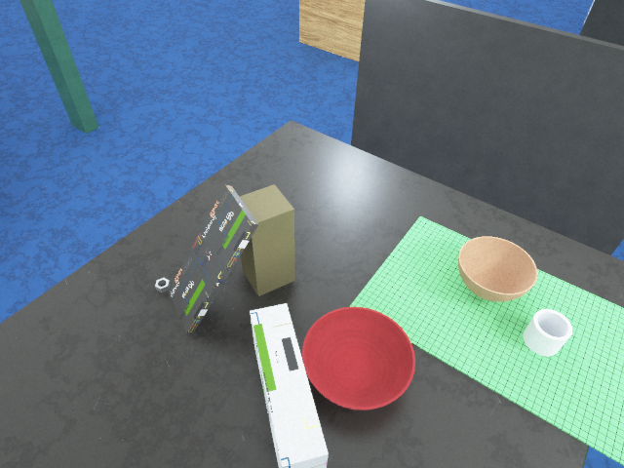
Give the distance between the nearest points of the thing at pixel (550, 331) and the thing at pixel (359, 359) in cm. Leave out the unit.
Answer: 17.6
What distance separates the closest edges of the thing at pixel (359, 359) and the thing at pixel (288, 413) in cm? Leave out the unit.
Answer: 0.6
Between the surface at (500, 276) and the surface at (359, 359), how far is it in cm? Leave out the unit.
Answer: 27.3
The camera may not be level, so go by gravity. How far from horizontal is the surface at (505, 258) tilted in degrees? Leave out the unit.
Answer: 60
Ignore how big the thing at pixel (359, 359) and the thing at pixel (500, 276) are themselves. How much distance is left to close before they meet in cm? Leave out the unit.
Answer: 12.9
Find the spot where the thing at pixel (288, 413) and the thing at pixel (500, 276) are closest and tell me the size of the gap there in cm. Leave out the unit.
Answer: 26.6
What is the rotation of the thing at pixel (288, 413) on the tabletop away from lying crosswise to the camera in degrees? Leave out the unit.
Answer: 75
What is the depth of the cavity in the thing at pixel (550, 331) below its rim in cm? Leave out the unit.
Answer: 3.6
